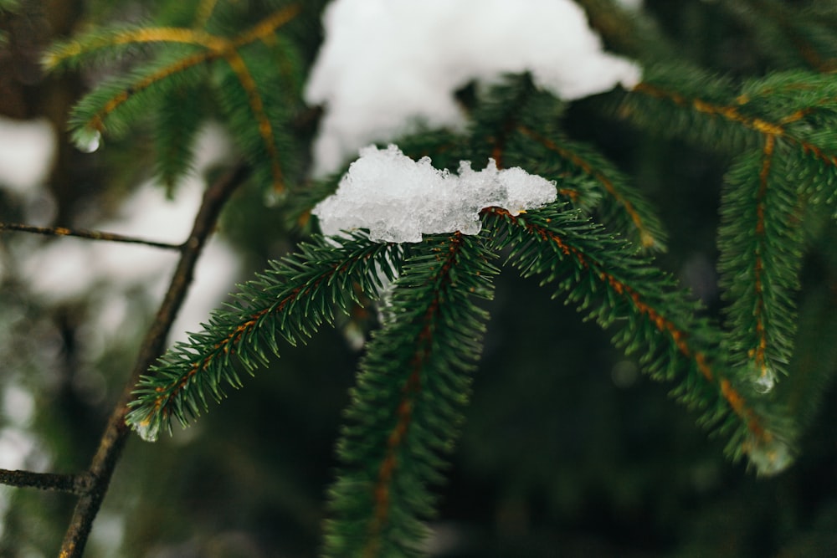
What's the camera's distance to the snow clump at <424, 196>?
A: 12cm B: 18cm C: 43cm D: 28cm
B: 18cm
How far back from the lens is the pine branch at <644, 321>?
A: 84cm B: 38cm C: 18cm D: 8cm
C: 18cm
